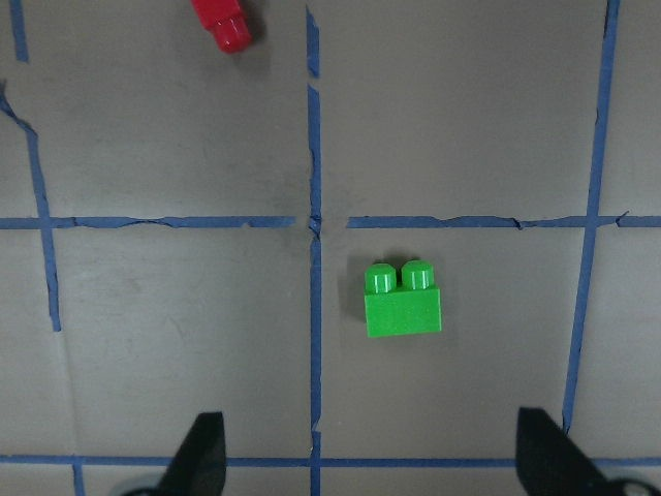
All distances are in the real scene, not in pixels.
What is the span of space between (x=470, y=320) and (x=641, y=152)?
7.99 inches

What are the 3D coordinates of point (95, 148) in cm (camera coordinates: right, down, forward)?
(-20.1, -8.5, 40.7)

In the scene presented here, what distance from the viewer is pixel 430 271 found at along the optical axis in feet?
1.32

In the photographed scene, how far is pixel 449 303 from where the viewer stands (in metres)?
0.44

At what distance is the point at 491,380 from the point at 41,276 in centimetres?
42.5

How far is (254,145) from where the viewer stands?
1.329 feet

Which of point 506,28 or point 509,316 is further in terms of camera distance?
point 509,316

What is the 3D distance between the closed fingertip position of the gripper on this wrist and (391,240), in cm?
27.3

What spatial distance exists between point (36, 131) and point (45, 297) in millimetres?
148

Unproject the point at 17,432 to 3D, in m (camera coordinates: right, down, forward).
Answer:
(-0.312, 0.182, 0.472)

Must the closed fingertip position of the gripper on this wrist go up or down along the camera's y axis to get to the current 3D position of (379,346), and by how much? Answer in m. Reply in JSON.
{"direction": "down", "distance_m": 0.034}

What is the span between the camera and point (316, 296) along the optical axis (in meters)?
0.43

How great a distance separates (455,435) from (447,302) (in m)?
0.14

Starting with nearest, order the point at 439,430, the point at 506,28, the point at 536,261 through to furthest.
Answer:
the point at 506,28 → the point at 536,261 → the point at 439,430

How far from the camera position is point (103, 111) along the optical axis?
15.74 inches

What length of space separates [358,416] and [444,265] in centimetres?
16.9

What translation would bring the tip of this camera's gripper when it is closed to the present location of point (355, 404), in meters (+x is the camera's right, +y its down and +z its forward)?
(0.010, 0.092, 0.300)

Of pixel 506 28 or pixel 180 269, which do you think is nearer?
pixel 506 28

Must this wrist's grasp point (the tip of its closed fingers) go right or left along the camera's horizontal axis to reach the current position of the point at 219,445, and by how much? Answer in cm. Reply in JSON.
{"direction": "left", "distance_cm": 4.5}

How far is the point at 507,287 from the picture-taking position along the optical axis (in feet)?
1.42

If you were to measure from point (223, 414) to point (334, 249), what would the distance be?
19.6 centimetres

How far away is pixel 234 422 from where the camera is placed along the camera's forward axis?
0.47 meters

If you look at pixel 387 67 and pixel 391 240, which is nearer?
pixel 387 67

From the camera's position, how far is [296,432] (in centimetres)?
46.8

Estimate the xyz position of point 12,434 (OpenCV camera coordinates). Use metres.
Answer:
(-0.317, 0.185, 0.472)

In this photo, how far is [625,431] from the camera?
464mm

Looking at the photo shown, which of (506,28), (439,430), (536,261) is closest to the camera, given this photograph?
(506,28)
